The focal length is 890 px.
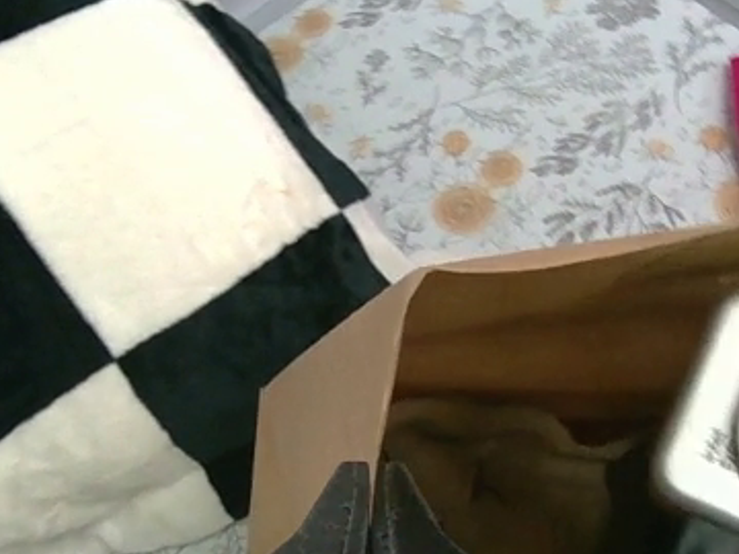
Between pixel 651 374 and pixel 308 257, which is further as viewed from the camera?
pixel 308 257

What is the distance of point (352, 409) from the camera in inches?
6.10

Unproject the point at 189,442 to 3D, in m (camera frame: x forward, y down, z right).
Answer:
(0.455, 0.086, -0.093)

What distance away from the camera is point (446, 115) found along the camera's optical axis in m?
0.639

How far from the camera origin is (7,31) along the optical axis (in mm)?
440

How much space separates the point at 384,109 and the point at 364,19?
0.092 m

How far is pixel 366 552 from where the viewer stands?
101mm

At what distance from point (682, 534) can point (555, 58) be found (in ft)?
1.798

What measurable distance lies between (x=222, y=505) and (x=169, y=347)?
4.56 inches

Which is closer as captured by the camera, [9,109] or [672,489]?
[672,489]

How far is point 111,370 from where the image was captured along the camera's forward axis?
0.416 m

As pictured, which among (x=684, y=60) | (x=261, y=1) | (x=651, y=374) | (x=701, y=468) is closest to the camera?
(x=701, y=468)

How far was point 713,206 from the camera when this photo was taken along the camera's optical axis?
0.573 metres

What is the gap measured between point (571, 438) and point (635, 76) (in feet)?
1.513

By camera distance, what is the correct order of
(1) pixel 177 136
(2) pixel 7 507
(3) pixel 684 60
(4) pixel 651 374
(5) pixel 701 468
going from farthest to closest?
(3) pixel 684 60, (1) pixel 177 136, (2) pixel 7 507, (4) pixel 651 374, (5) pixel 701 468

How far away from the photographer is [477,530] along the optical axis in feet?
0.774

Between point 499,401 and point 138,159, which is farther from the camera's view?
point 138,159

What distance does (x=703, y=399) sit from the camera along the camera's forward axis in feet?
0.496

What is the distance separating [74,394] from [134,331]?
0.040m

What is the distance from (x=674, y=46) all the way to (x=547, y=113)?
10.8cm

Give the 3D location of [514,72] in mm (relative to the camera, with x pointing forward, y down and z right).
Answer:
(650, -146, 105)

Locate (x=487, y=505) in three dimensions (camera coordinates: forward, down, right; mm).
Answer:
(237, 63, 32)

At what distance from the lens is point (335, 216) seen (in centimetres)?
48.2
